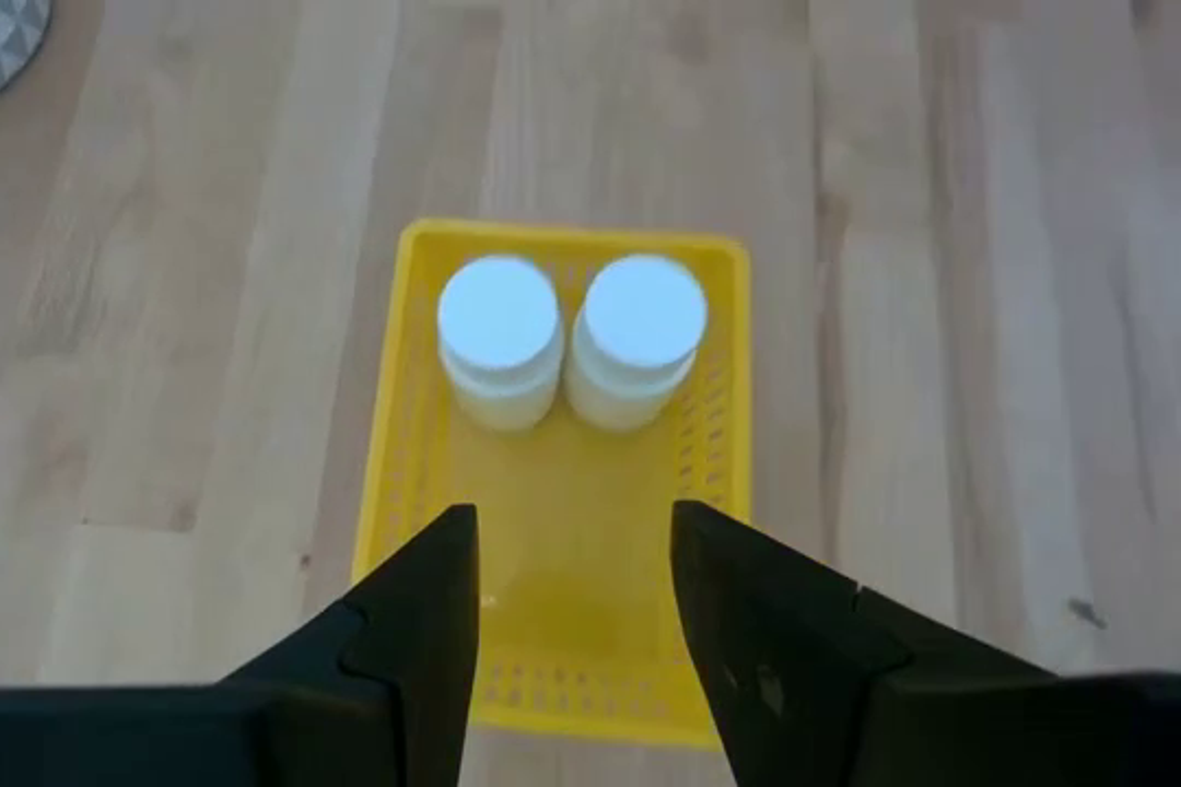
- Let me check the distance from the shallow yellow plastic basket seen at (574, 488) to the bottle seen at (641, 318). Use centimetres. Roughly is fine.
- 8 cm
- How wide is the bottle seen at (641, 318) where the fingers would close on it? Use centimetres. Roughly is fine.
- 3 cm
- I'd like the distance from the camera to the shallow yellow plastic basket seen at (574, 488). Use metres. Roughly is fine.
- 0.27 m
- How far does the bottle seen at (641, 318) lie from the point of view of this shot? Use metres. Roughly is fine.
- 0.21 m
